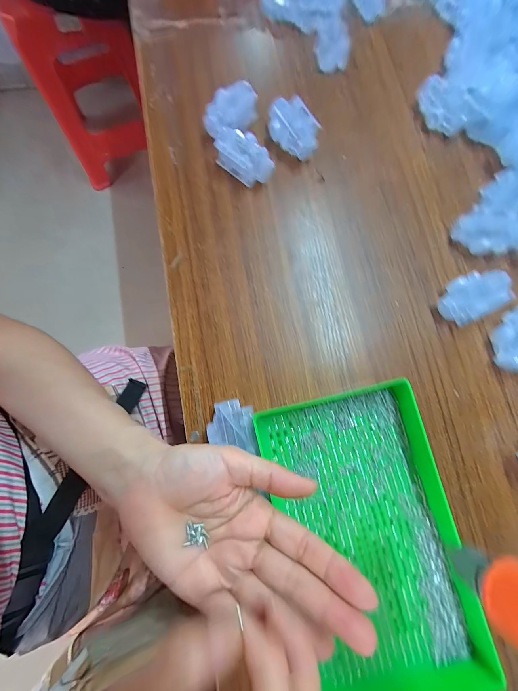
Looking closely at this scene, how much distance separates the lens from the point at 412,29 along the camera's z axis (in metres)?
0.360

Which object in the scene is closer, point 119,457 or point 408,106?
point 119,457

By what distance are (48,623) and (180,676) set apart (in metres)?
0.265

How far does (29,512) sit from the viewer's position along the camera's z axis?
26.2cm

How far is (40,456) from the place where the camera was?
28.2cm

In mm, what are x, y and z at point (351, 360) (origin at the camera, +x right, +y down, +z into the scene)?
(100, 16, 293)

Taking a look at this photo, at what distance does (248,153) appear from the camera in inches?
11.70

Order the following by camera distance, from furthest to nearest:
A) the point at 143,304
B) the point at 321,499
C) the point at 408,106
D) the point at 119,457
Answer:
the point at 143,304 → the point at 408,106 → the point at 321,499 → the point at 119,457

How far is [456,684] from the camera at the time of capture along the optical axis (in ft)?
0.697

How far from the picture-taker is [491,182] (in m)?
0.313

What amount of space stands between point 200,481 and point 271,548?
0.204ft

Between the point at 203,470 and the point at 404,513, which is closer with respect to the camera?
the point at 203,470

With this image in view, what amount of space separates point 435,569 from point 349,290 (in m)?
0.275

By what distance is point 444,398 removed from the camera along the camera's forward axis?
28.5 centimetres

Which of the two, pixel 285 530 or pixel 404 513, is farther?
pixel 404 513

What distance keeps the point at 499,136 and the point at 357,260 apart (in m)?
0.228

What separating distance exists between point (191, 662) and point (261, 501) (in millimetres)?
80

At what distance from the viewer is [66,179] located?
1016 millimetres

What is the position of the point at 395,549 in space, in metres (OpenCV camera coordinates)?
(0.125, 0.186, 0.248)

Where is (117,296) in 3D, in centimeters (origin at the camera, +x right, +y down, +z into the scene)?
(-53.2, -18.4, 102.3)

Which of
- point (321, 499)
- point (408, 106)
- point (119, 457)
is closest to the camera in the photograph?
point (119, 457)

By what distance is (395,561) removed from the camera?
24.7 centimetres

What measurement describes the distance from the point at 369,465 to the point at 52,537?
316mm
